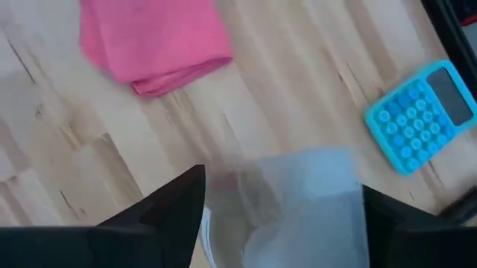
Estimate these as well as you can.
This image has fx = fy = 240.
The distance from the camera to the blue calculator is 334 mm.
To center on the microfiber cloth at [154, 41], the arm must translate left.
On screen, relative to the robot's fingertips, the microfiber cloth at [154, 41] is higher.
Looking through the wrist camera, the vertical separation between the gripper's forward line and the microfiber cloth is 59 mm up.
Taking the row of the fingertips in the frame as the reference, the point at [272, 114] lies above it.
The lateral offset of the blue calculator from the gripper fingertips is 250 mm right.
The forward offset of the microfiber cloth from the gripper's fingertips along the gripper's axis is 199 mm.
